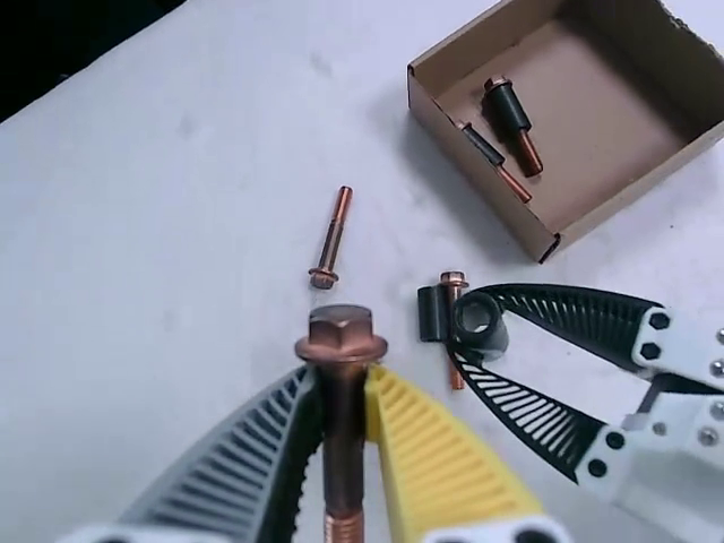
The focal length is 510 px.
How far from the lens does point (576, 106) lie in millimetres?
362

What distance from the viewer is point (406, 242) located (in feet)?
1.145

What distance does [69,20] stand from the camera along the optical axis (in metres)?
0.397

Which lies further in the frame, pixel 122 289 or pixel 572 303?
pixel 122 289

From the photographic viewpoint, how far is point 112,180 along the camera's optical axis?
38.0cm

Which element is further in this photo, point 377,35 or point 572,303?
point 377,35

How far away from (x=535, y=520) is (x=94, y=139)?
16.31 inches

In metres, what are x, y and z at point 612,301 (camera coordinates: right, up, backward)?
(0.093, -0.011, -0.191)

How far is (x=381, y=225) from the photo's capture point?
1.161ft

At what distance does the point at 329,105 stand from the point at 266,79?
55 mm

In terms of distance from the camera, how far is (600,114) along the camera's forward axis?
0.359m

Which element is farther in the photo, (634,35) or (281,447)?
(634,35)

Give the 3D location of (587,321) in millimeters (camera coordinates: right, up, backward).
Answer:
(84, -19, -192)

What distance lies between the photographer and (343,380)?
11.6 cm

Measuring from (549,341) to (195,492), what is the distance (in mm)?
283

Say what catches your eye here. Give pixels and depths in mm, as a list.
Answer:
- copper bolt (341, 430): 118 mm
- box (475, 147): 316 mm
- loose bolt (332, 239): 344 mm

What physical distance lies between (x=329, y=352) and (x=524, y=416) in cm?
10.5

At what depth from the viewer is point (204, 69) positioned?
39.9 cm
